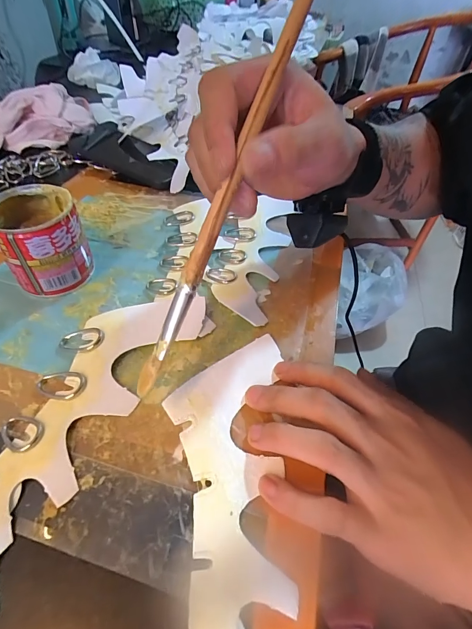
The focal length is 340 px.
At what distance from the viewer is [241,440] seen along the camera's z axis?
0.220m

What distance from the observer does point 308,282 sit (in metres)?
0.319

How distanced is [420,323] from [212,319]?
1.327 m

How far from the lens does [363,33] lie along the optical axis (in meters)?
1.344

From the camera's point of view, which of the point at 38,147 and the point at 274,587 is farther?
the point at 38,147

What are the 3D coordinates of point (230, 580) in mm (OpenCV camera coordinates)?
(-2, 128, 173)

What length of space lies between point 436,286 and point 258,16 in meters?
1.204

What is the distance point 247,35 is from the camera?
0.864m

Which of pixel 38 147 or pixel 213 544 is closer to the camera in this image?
pixel 213 544

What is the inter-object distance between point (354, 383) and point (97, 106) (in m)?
0.639

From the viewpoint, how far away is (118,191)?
40.3 centimetres

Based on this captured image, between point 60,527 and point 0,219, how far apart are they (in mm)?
232

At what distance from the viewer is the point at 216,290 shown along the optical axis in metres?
0.290

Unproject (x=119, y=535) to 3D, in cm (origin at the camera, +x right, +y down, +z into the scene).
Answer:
(-6.2, 11.7, 18.7)

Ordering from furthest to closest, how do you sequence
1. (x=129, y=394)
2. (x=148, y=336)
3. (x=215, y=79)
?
1. (x=148, y=336)
2. (x=129, y=394)
3. (x=215, y=79)

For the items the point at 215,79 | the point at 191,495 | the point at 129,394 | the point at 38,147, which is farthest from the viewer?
the point at 38,147

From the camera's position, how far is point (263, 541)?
0.188 meters

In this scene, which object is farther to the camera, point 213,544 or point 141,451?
point 141,451

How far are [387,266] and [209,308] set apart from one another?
1.106 m

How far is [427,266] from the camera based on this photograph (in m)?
1.471

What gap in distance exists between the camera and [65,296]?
0.959 feet

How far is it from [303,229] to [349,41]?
1485 millimetres

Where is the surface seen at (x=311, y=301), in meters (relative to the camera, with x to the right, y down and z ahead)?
(0.068, -0.013, 0.304)
